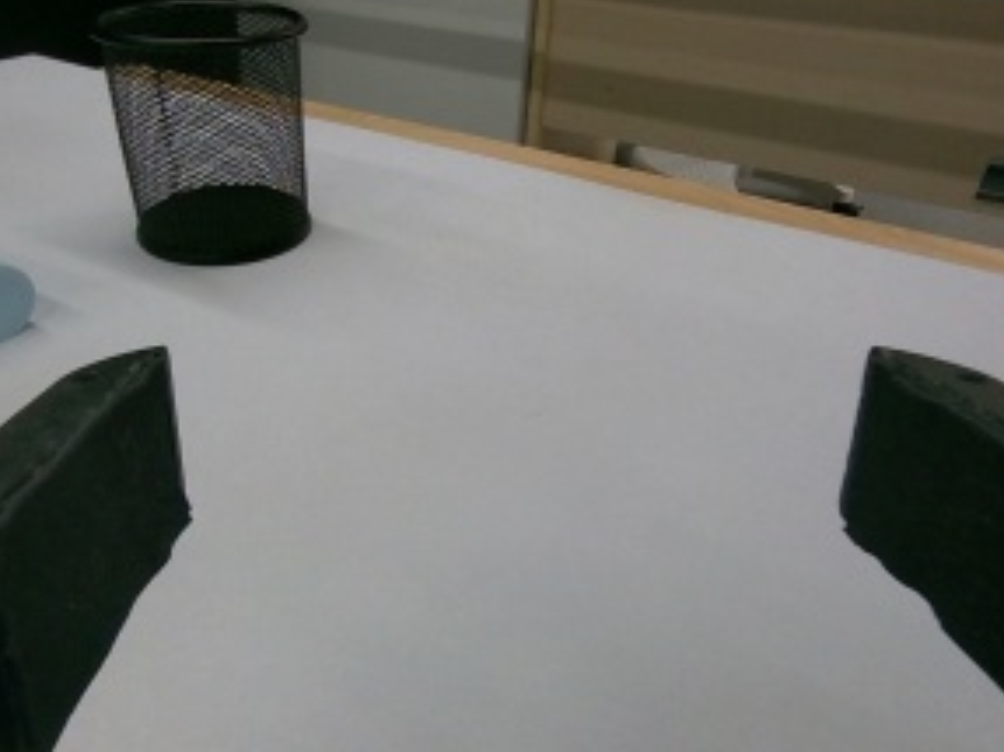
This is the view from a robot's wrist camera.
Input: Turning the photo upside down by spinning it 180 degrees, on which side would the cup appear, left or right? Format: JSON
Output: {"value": "right"}
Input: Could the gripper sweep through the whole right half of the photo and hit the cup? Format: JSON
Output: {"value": "no"}
